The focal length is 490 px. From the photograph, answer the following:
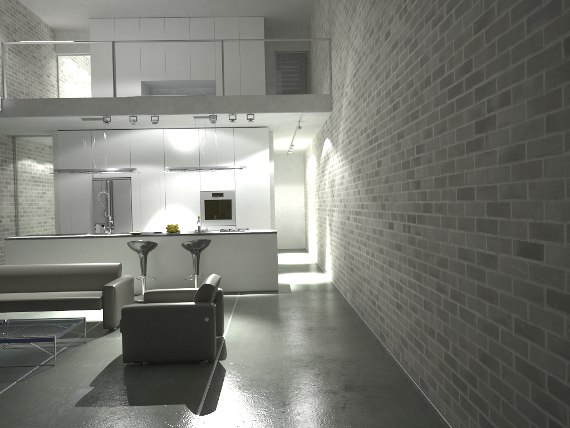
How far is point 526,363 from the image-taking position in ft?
7.14

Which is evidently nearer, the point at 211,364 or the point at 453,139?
the point at 453,139

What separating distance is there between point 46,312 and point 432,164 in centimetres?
581

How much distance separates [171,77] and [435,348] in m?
10.3

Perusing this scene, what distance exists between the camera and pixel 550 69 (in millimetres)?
1943

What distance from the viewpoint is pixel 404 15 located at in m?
3.95

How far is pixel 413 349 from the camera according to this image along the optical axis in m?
3.93

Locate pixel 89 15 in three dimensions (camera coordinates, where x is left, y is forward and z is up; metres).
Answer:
(4.65, 11.74, 4.71)

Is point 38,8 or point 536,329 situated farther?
point 38,8

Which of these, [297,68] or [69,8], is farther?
[297,68]

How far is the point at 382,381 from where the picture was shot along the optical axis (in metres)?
3.93

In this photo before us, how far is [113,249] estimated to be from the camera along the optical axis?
8012 mm

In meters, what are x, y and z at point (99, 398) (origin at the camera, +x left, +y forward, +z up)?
(1.40, 3.72, -1.39)

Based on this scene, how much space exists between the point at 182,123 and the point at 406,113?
6.28m

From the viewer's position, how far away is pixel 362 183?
589 cm

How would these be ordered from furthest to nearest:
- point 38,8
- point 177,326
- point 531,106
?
1. point 38,8
2. point 177,326
3. point 531,106

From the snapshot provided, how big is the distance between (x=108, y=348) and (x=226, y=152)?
5.57m

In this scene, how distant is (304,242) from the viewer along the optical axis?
1573 centimetres

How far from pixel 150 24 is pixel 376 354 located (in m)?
10.2

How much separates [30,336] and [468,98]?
164 inches

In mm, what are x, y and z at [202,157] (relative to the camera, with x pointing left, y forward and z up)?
(1660, 9915, 1135)

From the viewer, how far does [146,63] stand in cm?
1194

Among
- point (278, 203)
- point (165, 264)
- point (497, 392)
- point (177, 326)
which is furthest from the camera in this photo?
point (278, 203)
